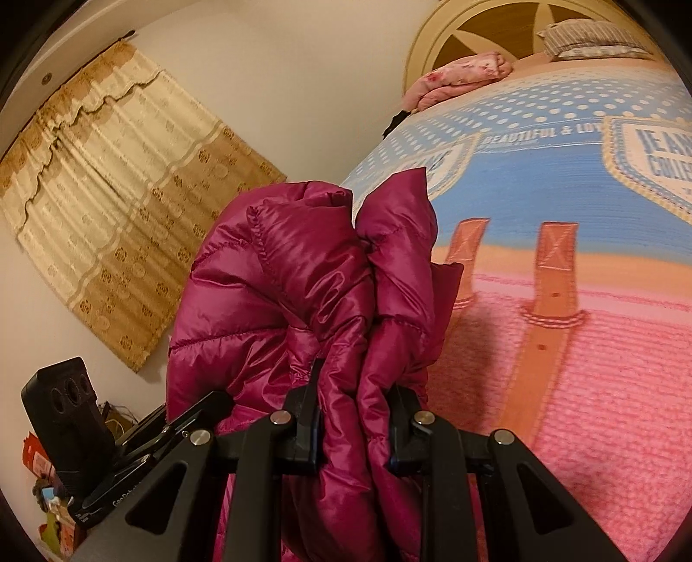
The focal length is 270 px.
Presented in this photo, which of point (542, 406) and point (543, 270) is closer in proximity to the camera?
point (542, 406)

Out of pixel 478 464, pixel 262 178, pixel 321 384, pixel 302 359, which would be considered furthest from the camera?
pixel 262 178

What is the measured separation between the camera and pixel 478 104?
0.549 meters

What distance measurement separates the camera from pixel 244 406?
13.3cm

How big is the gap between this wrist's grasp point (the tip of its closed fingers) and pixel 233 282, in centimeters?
7.8

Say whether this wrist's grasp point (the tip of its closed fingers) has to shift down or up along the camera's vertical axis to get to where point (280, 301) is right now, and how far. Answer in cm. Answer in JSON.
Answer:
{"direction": "up", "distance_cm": 3.4}

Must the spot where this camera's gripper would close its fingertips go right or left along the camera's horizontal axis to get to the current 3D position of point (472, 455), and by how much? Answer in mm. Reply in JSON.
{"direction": "right", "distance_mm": 36}

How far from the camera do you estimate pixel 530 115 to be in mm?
343

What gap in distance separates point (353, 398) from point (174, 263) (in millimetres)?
1614

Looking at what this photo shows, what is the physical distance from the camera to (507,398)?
152 mm

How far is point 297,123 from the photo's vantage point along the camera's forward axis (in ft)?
5.830

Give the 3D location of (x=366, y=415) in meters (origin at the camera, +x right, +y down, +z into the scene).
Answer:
(0.006, 0.040, 0.082)

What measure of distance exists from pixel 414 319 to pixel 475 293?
0.508ft

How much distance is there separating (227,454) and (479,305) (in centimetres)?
22.0

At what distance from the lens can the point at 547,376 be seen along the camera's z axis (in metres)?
0.139

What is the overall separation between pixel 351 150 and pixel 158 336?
210.0 centimetres

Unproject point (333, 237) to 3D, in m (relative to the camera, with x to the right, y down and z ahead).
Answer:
(-0.007, -0.026, 0.118)

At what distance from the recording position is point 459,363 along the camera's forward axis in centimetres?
19.7

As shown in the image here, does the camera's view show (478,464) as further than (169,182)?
No

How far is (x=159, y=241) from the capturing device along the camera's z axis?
1.246 metres

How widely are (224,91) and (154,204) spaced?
1.023 meters

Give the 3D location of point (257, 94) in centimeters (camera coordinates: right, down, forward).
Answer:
(-71.0, -156.6, 153.7)

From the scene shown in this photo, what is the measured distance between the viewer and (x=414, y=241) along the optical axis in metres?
0.111

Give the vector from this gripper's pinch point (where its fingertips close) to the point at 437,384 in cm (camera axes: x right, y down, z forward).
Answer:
(7.1, 3.5, 7.0)

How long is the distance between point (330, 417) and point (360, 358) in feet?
0.084

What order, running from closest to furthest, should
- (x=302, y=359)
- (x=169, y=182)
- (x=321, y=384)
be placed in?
(x=321, y=384) → (x=302, y=359) → (x=169, y=182)

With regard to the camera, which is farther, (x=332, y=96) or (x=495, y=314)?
(x=332, y=96)
